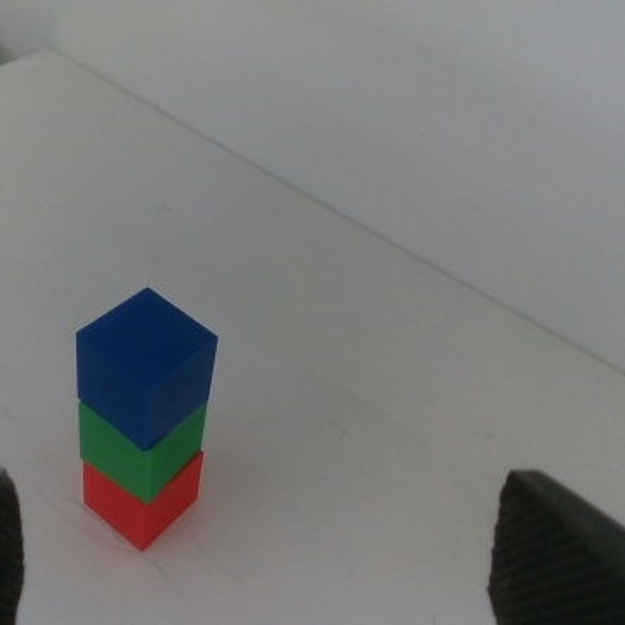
1. How far off are the gripper fingertips from the small matte red cube at (141, 519) (inches)? Number only.
13.8
2. Is the target, the blue cube at (144, 346), left or right of where the fingers are?
left
3. How far is the fingertip position from the green cube at (141, 469) (inches)? Number only.
12.1
4. Still short of the blue cube at (144, 346) after the jaws advance 4.8 in straight ahead? True or false?
true
